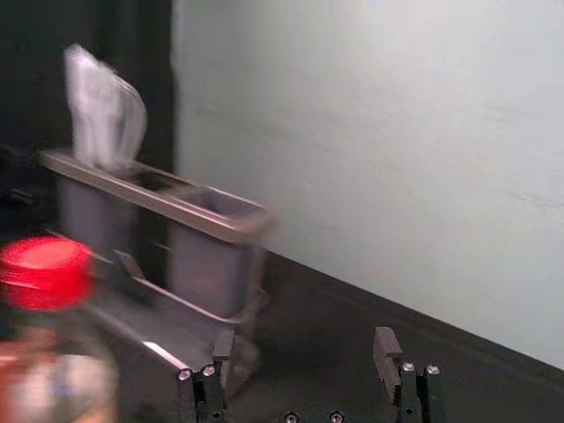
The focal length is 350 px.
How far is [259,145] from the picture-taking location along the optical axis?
0.876 m

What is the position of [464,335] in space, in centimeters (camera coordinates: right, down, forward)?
(23.3, 15.7, 43.7)

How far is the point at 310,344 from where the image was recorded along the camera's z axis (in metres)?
0.392

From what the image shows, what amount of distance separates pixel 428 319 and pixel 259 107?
0.612 m

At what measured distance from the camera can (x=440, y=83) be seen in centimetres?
65.3

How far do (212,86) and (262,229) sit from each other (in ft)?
2.431

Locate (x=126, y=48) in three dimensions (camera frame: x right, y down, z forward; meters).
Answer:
(-0.384, -0.405, 0.853)

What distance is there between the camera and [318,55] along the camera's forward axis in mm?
751

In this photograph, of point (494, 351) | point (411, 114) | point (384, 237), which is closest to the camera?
point (494, 351)

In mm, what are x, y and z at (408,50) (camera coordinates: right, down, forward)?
(245, -312, 666)

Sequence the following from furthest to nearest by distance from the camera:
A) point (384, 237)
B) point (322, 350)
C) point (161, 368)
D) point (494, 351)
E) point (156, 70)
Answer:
point (156, 70) > point (384, 237) > point (494, 351) > point (322, 350) > point (161, 368)

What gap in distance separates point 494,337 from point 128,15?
1.099m

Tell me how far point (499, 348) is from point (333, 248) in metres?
0.451

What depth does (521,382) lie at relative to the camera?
0.385 metres

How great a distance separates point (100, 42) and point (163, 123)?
0.767 ft

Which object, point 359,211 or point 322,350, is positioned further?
point 359,211

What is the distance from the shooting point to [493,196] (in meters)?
0.652

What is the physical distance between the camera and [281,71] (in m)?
0.800

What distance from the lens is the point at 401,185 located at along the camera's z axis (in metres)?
0.731

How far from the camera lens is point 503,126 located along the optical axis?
619 mm

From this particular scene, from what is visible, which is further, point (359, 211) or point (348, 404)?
point (359, 211)

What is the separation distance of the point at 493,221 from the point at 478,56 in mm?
305

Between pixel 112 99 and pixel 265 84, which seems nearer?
pixel 112 99
